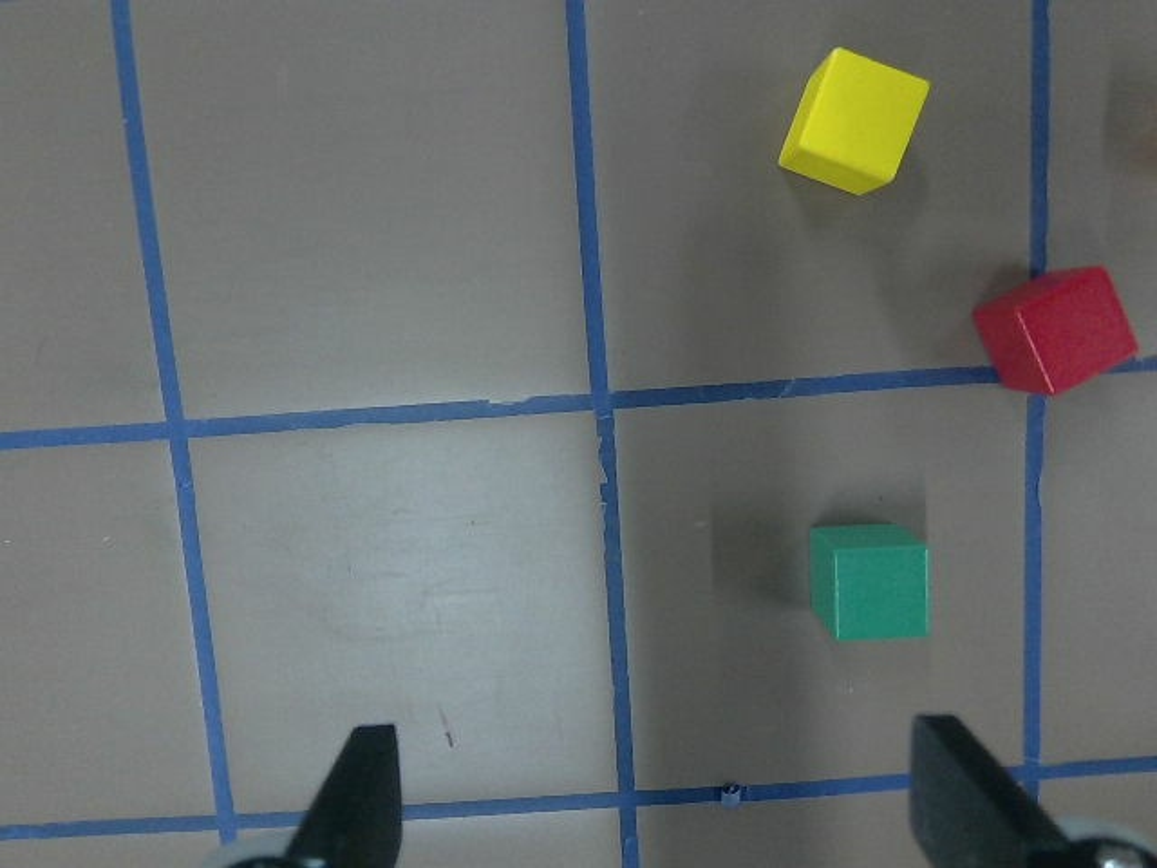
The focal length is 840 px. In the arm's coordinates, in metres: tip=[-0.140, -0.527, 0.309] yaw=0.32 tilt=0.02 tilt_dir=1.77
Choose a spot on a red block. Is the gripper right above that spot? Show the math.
Red block: at (1054, 333)
Where the gripper would land: (608, 488)
Offset right in the picture: about 0.220 m
Offset up in the picture: about 0.081 m
Picture right, in the arm's axes = (cos(yaw), sin(yaw)) = (cos(0.32), sin(0.32)) = (0.949, 0.315)
Picture up, in the arm's axes = (-sin(yaw), cos(yaw)) = (-0.315, 0.949)
Move = offset right * picture right + offset up * picture up = 0.220 * (0.949, 0.315) + 0.081 * (-0.315, 0.949) = (0.183, 0.146) m
New position = tip + move = (-0.140, -0.527) + (0.183, 0.146) = (0.043, -0.381) m
Length of the move = sqrt(0.183^2 + 0.146^2) = 0.234 m
Lined up (within 0.02 m)? 0.234 >= 0.02, so no
